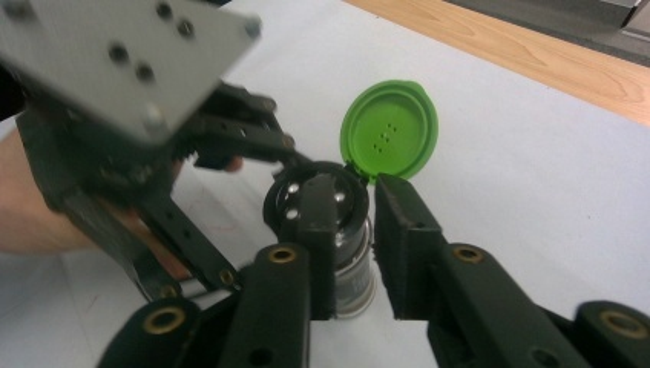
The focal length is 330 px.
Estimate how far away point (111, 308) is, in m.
0.225
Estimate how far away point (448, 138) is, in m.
0.266
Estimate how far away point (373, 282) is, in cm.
19.8
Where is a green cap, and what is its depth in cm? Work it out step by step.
Position in the image: (388, 129)
Opposite edges: (340, 137), (436, 124)
Apparent size = √((436 - 340)² + (137 - 124)²) = 97 px
Real size ≈ 3.8 cm
Depth = focal length · real size / apparent size = 330 · 3.8 / 97 = 12.9 cm
